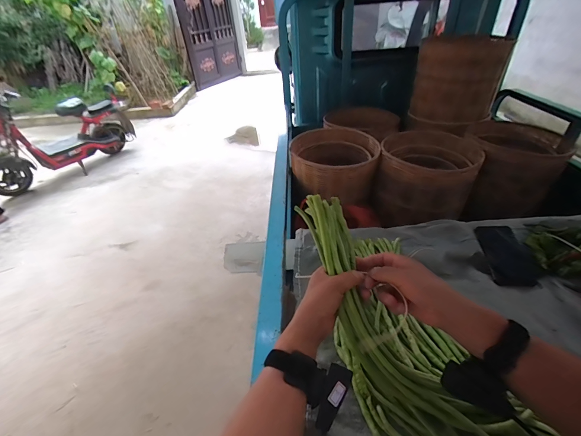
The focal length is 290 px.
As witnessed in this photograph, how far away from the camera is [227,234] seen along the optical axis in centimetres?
221.1

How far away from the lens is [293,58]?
4.787ft

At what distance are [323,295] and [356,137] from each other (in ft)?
3.101

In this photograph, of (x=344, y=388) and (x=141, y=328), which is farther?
(x=141, y=328)

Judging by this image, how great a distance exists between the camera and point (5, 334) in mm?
1603

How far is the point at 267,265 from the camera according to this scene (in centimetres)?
52.9

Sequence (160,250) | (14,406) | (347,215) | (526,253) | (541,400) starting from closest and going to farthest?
(541,400)
(526,253)
(347,215)
(14,406)
(160,250)

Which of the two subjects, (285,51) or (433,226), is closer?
(433,226)

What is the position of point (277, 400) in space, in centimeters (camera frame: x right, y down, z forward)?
(-1.4, 19.7, 31.1)

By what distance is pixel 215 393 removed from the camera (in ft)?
5.102

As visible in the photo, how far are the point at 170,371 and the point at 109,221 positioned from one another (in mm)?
1470

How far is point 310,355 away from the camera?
0.350 m

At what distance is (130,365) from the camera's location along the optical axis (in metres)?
1.438

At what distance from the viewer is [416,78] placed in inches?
50.46

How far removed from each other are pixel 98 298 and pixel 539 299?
2.038 meters

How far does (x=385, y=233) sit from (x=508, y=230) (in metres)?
0.310

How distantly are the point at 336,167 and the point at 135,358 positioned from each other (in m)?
1.379

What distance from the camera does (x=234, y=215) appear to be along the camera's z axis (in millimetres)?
2380

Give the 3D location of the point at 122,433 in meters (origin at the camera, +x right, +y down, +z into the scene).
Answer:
(-0.744, 0.959, 1.277)

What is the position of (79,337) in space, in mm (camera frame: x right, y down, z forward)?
(-1092, 622, 1490)

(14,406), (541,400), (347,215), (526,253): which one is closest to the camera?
(541,400)

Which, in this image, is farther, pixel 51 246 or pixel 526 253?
pixel 51 246

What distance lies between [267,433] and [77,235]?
2541 mm
